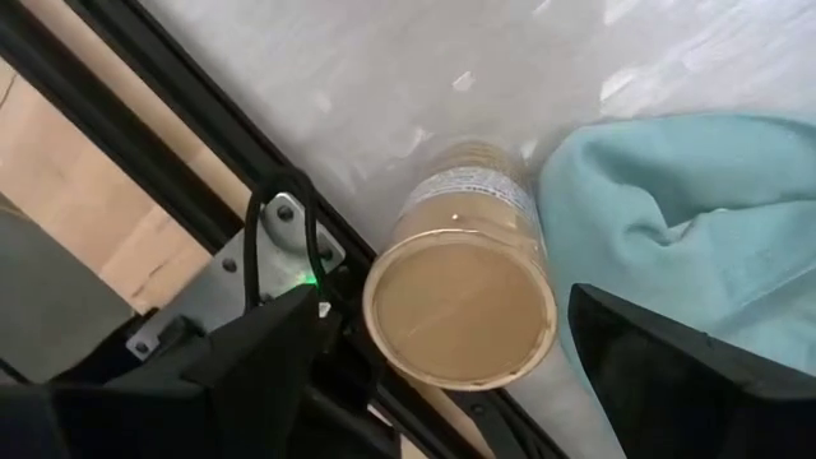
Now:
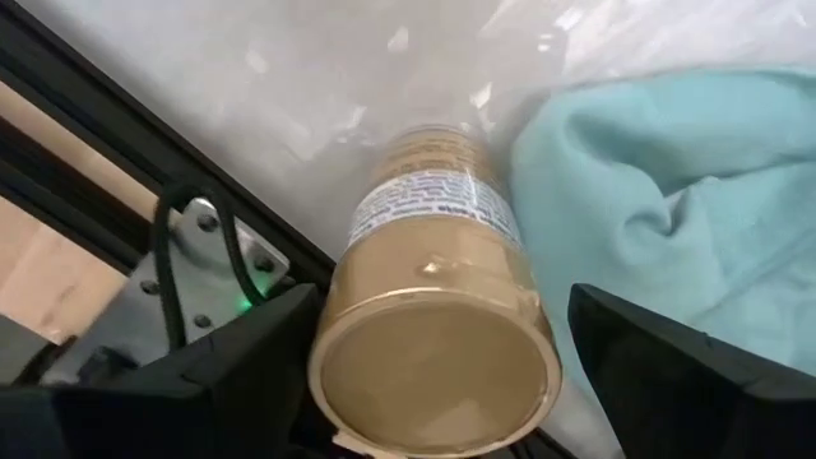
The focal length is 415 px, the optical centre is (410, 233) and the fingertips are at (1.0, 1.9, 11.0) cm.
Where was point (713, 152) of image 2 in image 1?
[719, 184]
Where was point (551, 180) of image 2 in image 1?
[568, 191]
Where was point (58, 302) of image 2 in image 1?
[149, 277]
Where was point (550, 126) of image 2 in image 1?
[571, 149]
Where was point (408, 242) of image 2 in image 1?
[441, 206]
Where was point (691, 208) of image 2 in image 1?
[695, 230]
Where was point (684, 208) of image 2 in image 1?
[689, 231]
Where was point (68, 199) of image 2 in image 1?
[178, 186]
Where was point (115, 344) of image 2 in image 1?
[191, 314]
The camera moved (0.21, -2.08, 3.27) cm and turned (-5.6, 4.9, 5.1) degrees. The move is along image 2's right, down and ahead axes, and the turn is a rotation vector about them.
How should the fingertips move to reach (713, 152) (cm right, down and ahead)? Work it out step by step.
In image 1: (719, 184)
Lens distortion: small
With the camera's turn undone = (719, 184) rotated by (5.6, -4.9, -5.1) degrees = (665, 121)
Parallax in x = 665 - 713 = -48 px
Pixels from centre = 665 - 410 = 255 px
Depth = (focal length * move right - pixels from centre * move ahead) / parallax = (415 * 0.21 - 255 * 3.27) / (-48) = (87.15 - 833.85) / (-48) = -746.7 / (-48) = 15.6 cm
Right of the camera ~ 11.6 cm
Down from the camera ~ -3.1 cm
From the fingertips = (right, down, depth) - fingertips = (11.6, -3.1, 15.6) - (1.0, 1.9, 11.0) = (10.6, -5.0, 4.6) cm
Between the fingers? no
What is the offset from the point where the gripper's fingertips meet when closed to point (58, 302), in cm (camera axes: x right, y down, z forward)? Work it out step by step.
In image 1: (149, 277)
Lens distortion: small
With the camera's turn undone = (149, 277) rotated by (5.6, -4.9, -5.1) degrees = (103, 264)
Parallax in x = 103 - 58 = 45 px
Pixels from centre = 103 - 410 = -307 px
Depth = (focal length * move right - pixels from centre * move ahead) / parallax = (415 * 0.21 - (-307) * 3.27) / 45 = (87.15 - (-1003.89)) / 45 = 1091.04 / 45 = 24.2 cm
Right of the camera ~ -20.9 cm
Down from the camera ~ 4.1 cm
From the fingertips = (right, down, depth) - fingertips = (-20.9, 4.1, 24.2) - (1.0, 1.9, 11.0) = (-21.9, 2.2, 13.2) cm
Between the fingers? no
